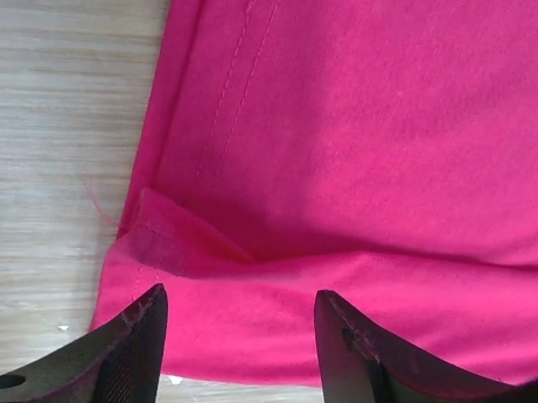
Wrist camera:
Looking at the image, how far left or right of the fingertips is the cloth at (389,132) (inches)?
right 2.0 in
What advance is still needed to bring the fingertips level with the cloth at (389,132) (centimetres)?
4.8 cm
